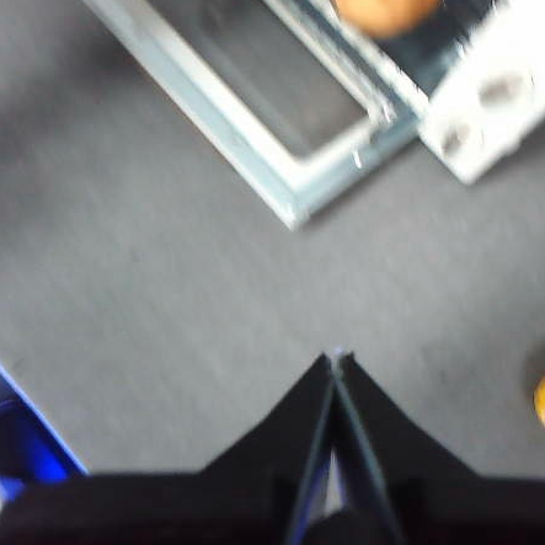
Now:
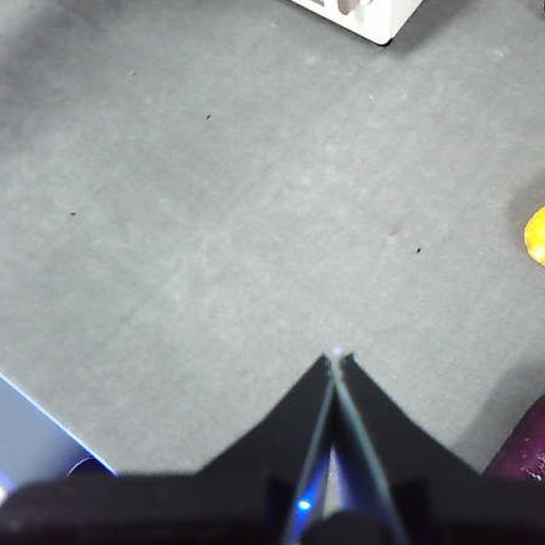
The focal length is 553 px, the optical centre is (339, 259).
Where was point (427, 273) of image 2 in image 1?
[446, 403]
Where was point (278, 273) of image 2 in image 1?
hidden
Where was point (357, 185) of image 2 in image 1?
[405, 300]
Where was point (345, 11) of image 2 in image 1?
[444, 148]
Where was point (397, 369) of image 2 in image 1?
hidden
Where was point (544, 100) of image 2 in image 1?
out of view
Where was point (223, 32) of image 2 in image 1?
[318, 109]
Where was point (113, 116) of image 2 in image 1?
[199, 164]
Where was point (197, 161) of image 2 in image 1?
[268, 235]
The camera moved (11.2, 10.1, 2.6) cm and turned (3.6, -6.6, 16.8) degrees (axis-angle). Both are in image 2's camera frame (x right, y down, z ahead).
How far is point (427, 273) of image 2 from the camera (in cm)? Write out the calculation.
Match in image 1: (446, 403)
Lens distortion: small
With the camera's turn undone = (446, 403) rotated by (-3.6, 6.6, -16.8) degrees = (560, 397)
Shift in x = 560 - 427 = 133 px
Pixels from centre = 560 - 339 = 221 px
Depth = (focal length * move right - pixels from centre * move ahead) / shift = (553 * 11.2 - 221 * 2.6) / 133 = (6193.6 - 574.6) / 133 = 5619 / 133 = 42.2 cm
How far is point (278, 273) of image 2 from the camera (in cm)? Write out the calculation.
Match in image 1: hidden, so can't triangulate
Depth ≈ 42.6 cm
